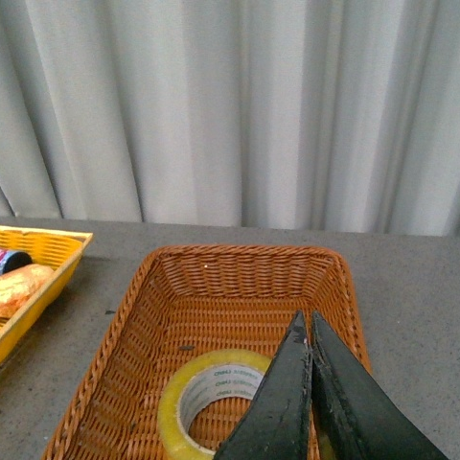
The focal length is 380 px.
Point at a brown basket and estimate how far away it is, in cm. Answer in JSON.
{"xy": [195, 301], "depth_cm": 47.6}
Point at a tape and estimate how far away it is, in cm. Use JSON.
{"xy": [219, 374], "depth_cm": 34.0}
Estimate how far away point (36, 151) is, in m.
0.610
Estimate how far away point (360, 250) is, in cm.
61.2
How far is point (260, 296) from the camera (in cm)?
48.5
